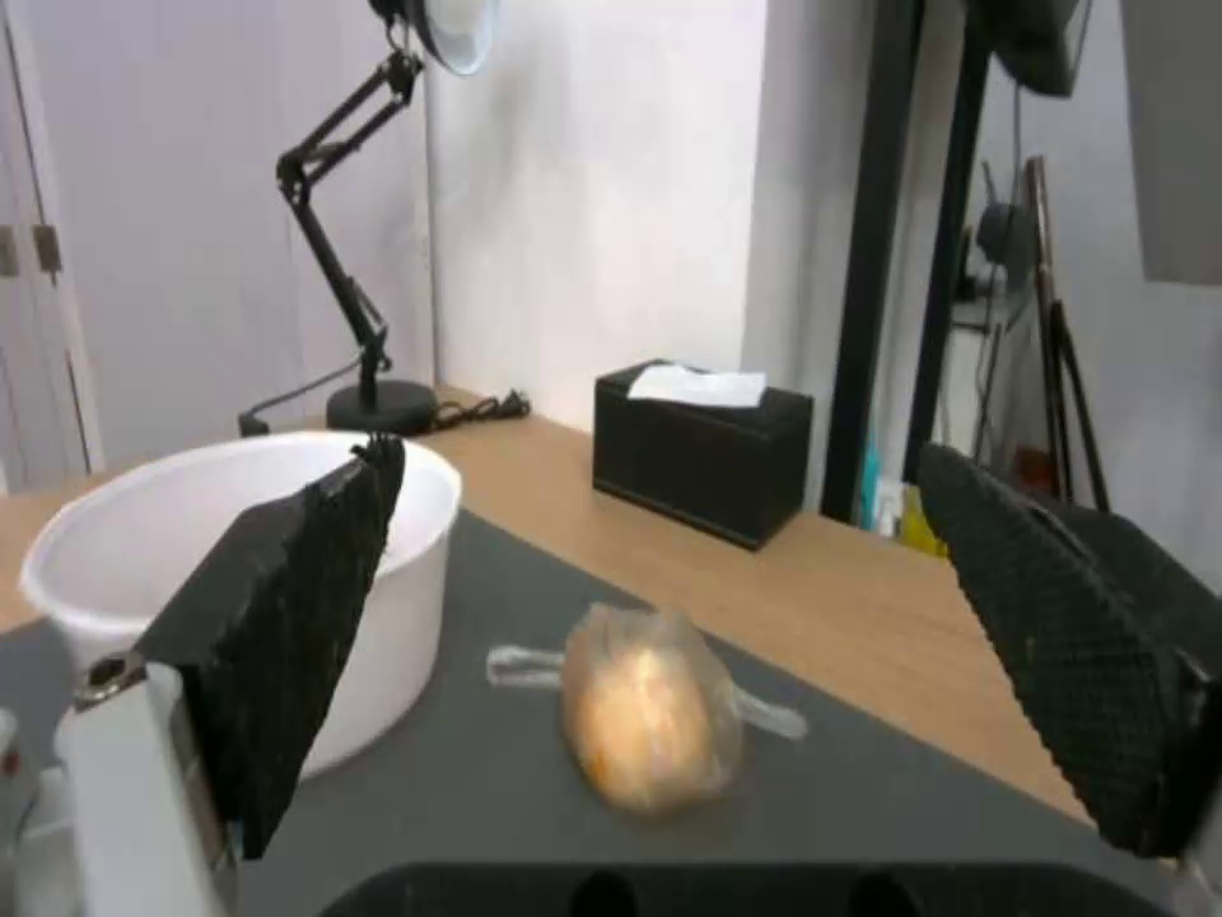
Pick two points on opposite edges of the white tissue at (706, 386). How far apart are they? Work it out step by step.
True size ≈ 13.0 cm
Edge pixels: (635, 380), (763, 392)
Apparent size = √((763 - 635)² + (392 - 380)²) = 129 px
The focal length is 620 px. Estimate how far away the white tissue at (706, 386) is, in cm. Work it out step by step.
Distance = focal length · true size / apparent size = 620 · 13.0 / 129 = 62.5 cm
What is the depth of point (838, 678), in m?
0.45
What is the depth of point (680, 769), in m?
0.33
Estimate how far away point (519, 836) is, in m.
0.33
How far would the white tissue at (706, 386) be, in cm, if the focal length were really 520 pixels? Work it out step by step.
Distance = focal length · true size / apparent size = 520 · 13.0 / 129 = 52.4 cm
